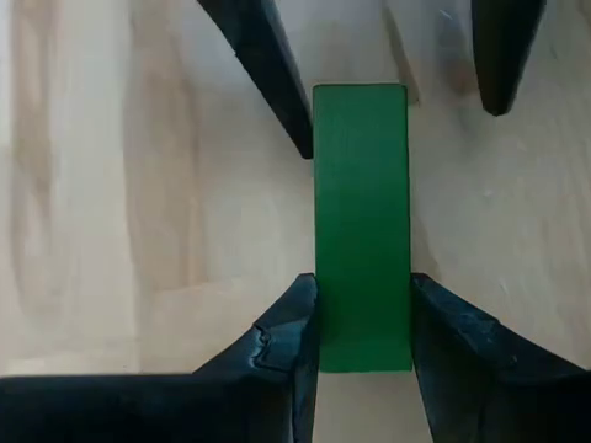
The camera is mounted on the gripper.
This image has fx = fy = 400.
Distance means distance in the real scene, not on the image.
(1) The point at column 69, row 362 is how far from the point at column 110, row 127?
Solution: ~84 mm
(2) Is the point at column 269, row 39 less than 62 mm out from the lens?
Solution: no
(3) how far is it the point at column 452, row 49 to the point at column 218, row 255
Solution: ~113 mm
